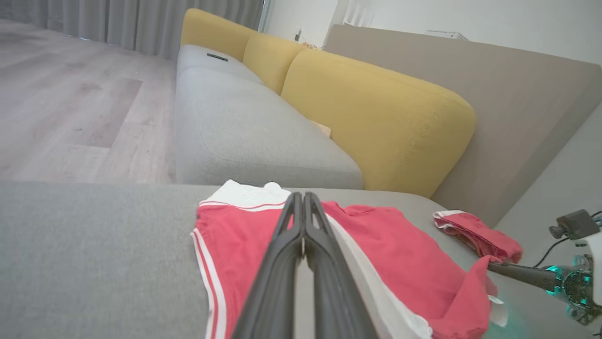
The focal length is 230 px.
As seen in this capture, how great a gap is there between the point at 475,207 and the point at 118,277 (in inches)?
40.05

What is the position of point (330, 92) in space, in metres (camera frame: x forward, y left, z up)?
(1.102, -0.142, 0.421)

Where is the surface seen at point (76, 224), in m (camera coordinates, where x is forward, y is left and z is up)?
(0.229, 0.233, -0.047)

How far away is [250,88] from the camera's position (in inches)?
45.54

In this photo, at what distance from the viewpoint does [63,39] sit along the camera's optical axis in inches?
85.01

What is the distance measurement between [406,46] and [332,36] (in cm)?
74.3

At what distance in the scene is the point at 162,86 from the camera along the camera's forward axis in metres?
1.936

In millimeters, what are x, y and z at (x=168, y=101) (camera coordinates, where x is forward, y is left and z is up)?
(1672, 975, 574)

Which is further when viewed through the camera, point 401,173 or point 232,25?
point 232,25

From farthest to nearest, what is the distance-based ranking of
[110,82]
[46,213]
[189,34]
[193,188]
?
[189,34]
[110,82]
[193,188]
[46,213]

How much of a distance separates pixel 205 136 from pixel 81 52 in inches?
97.95

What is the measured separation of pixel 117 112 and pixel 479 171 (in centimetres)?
177.8

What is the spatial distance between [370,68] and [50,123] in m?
1.429

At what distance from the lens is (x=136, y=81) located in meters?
1.820

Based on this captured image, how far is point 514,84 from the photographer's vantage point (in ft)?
2.435

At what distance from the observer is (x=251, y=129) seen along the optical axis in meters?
0.681

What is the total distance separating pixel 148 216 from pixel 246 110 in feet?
2.021

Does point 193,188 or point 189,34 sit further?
point 189,34

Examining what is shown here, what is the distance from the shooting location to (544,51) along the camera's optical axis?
84.0cm

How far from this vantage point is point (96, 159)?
34.67 inches

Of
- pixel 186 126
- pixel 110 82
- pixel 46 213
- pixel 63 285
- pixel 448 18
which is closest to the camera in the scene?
pixel 63 285

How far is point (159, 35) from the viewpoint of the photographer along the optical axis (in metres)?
2.807

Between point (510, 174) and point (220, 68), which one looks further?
point (220, 68)
